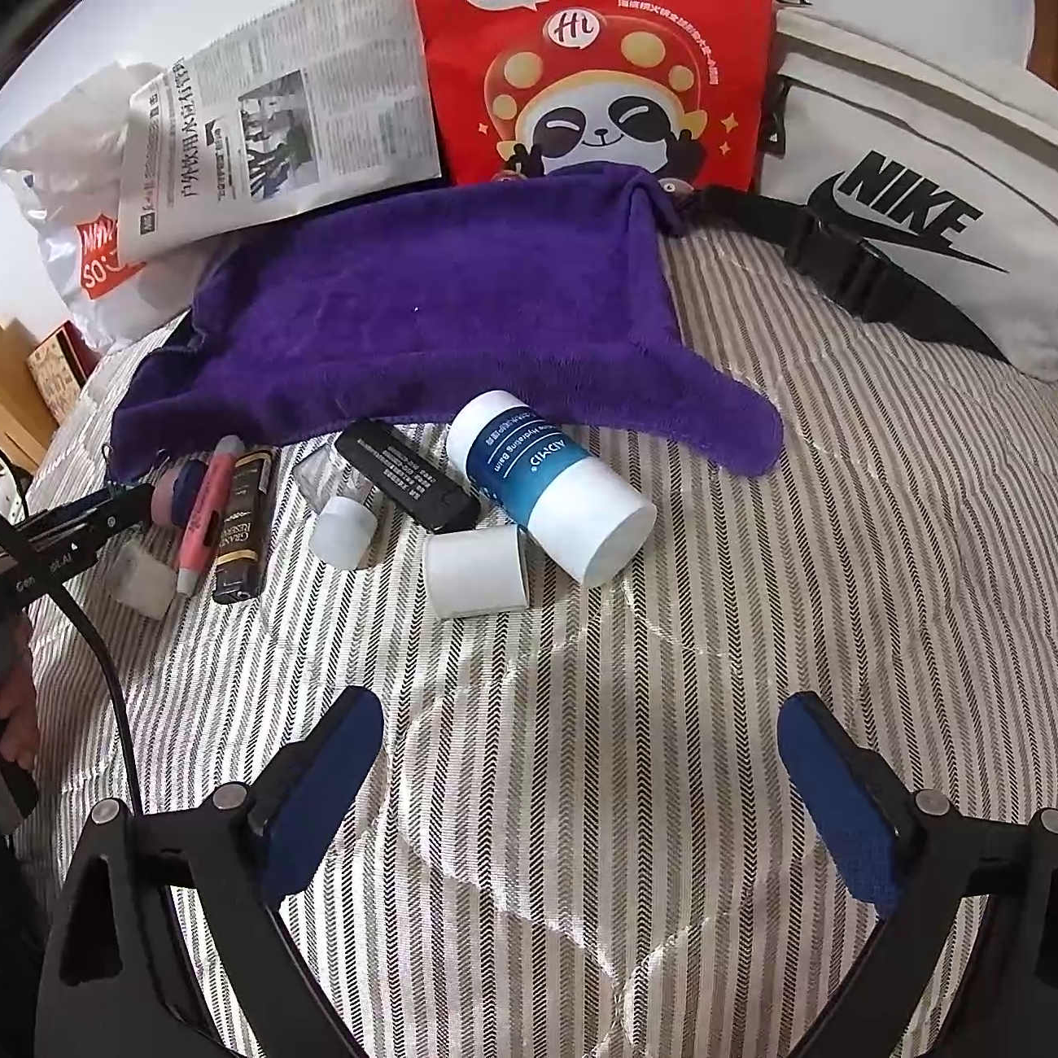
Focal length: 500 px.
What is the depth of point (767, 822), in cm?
13.1
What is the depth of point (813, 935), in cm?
11.1
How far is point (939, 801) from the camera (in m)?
0.061
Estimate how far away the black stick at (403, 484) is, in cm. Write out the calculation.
Actual size ≈ 2.1 cm
Edges: (391, 500), (426, 458)
Apparent size = √((426 - 391)² + (500 - 458)²) = 55 px
Depth = focal length × actual size / apparent size = 500 × 2.1 / 55 = 19.1 cm
